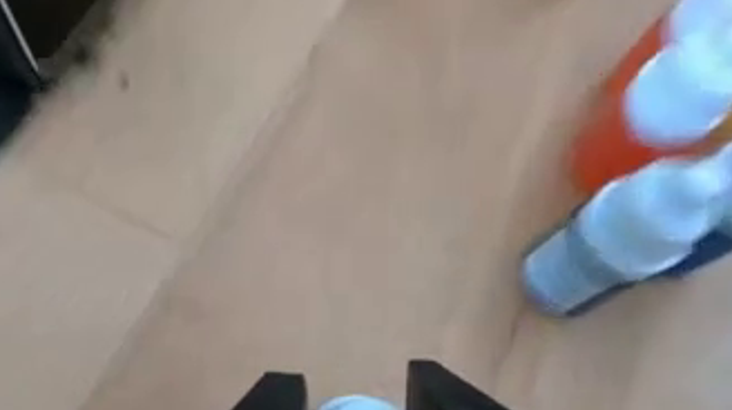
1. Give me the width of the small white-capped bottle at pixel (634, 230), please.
1.7cm
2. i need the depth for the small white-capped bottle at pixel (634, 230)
12.0cm
